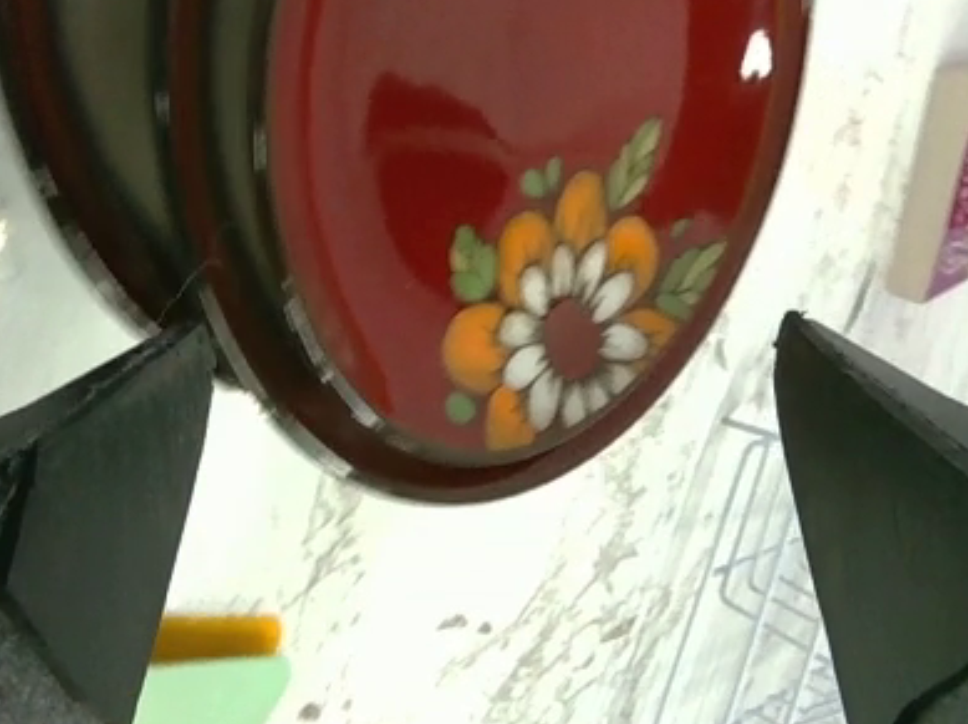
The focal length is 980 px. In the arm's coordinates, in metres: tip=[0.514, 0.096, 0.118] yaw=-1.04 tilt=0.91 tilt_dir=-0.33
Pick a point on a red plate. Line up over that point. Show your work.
Red plate: pixel (481, 113)
Going straight down, the gripper lands at: (330, 271)
Offset right in the image ≈ 0.040 m
Offset up in the image ≈ 0.021 m
Image right, in the arm's axes = (cos(yaw), sin(yaw)) = (cos(-1.04), sin(-1.04)) = (0.506, -0.862)
Image up, in the arm's axes = (-sin(yaw), cos(yaw)) = (0.862, 0.506)
Move = offset right × image right + offset up × image up = 0.040 × (0.506, -0.862) + 0.021 × (0.862, 0.506) = (0.038, -0.024) m
Goal = tip + move = (0.514, 0.096) + (0.038, -0.024) = (0.552, 0.072) m
Length of the move = √(0.038² + (-0.024)²) = 0.045 m
Lined up to begin with (within 0.02 m)? 0.045 ≥ 0.02, so no
